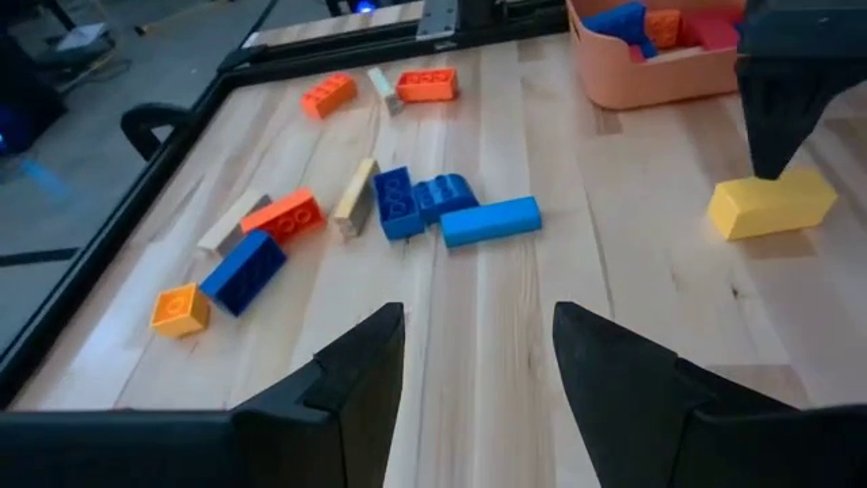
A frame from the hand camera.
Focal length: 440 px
Which direction, left or right from the camera's perspective, does the orange block at pixel (290, 216) travel if someone pushes it directly away from the long yellow block at pixel (756, 208)?
A. right
B. left

B. left

Which thirds line would the blue brick at pixel (233, 283) have to cross the centre of the frame to reach: right or left?
A. right
B. left

A. right

Sweeping upward from the bottom border of the picture, would the blue brick at pixel (233, 283) be reached after the long yellow block at pixel (756, 208)?
A. yes
B. no

B. no

Which side edge of the image, right or left, would the orange block at pixel (290, 216) reach first if pushed sideways along the shortest route out?
A. right
B. left

B. left

If a hand at the photo's centre reaches for the long yellow block at pixel (756, 208), does it go left or right?
A. left
B. right

B. right

If you counted objects on each side of the photo's vertical midline, which side's count, left or right, would leave out the blue brick at pixel (233, 283)?
A. left
B. right

B. right

